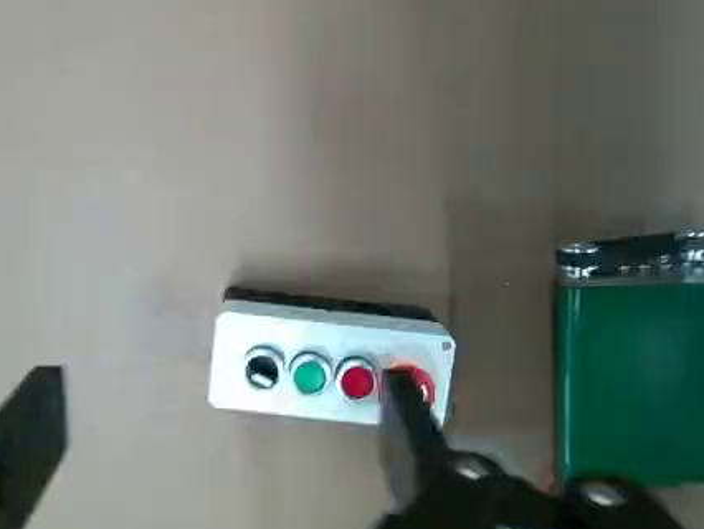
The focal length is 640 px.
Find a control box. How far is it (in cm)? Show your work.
Location: (334, 369)
Endpoints: (212, 346), (453, 372)
Apparent size = √((453 − 212)² + (372 − 346)²) = 242 px
Actual size ≈ 17.3 cm
Depth = focal length × actual size / apparent size = 640 × 17.3 / 242 = 45.8 cm
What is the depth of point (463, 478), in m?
0.098
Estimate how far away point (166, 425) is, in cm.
53.0
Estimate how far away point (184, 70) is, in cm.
50.1
